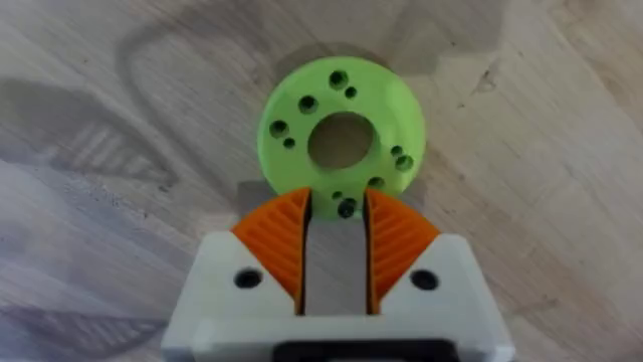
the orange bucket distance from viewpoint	orange bucket not visible
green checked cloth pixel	no green checked cloth in view
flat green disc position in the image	(301, 111)
